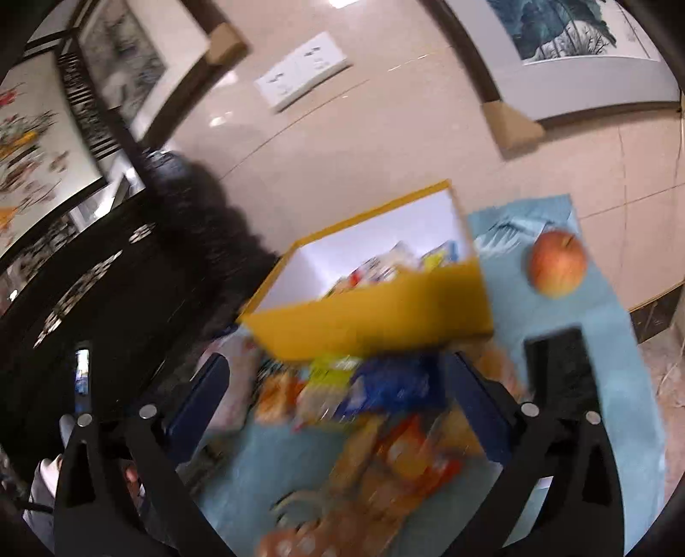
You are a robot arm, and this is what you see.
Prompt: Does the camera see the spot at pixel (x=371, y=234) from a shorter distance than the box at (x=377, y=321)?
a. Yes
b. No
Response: b. No

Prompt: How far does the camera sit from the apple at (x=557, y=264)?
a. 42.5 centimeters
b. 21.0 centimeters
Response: b. 21.0 centimeters

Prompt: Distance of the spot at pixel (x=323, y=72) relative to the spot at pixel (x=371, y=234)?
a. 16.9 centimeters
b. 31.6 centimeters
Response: b. 31.6 centimeters

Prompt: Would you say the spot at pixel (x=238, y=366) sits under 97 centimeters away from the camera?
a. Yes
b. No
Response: a. Yes

